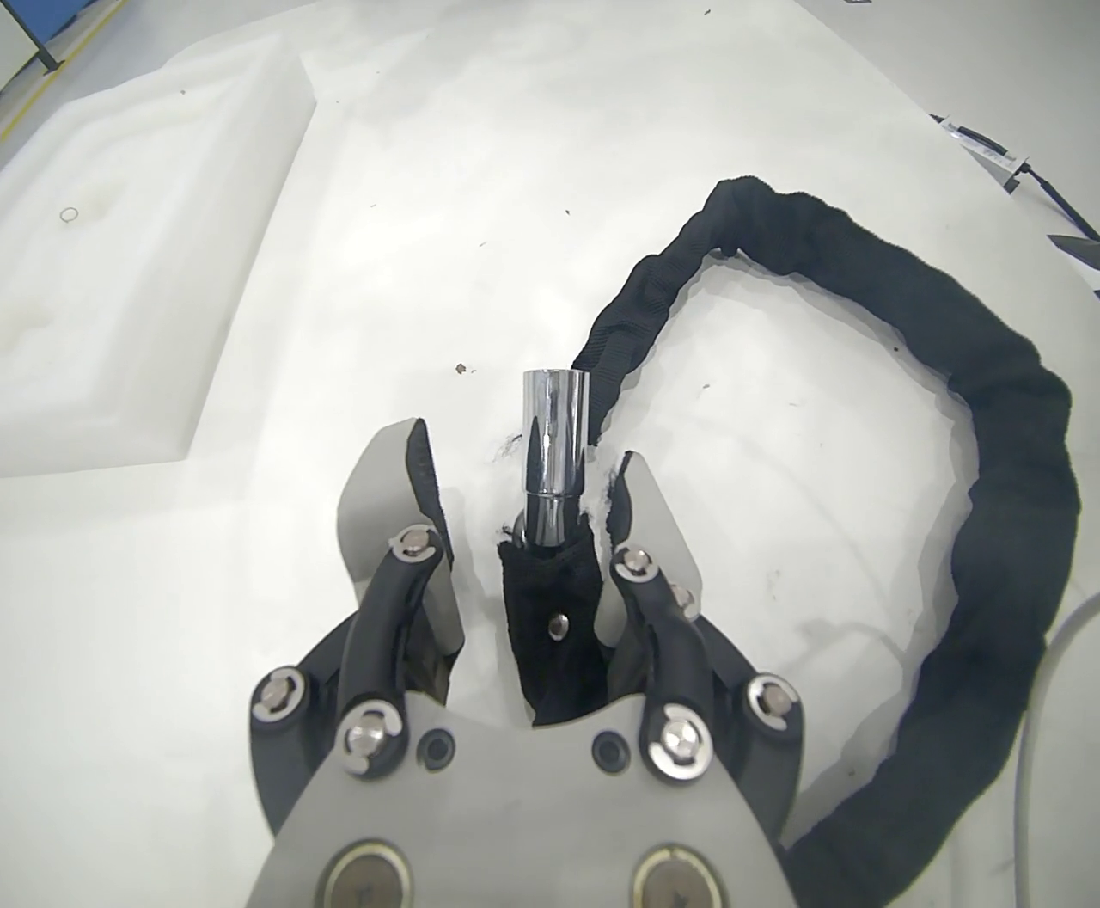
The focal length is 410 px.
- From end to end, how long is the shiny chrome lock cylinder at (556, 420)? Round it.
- Approx. 5 cm
